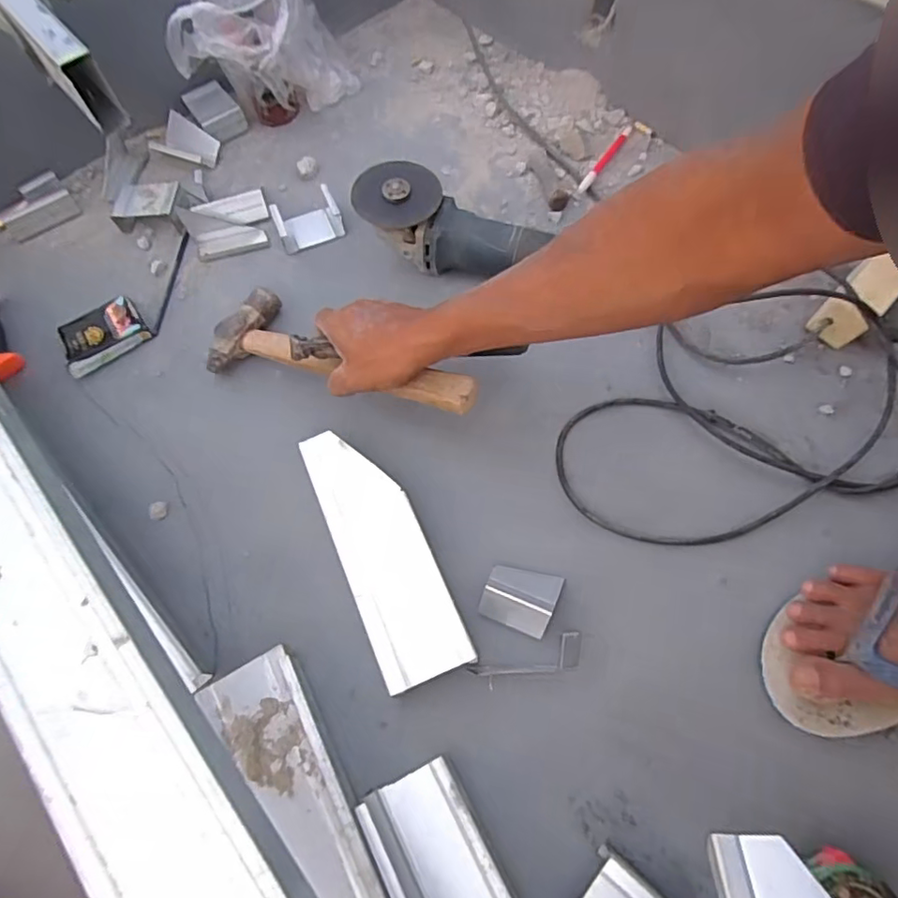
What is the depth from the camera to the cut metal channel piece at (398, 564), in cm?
51.7
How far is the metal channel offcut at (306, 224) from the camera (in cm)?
68.9
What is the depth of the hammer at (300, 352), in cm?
55.8
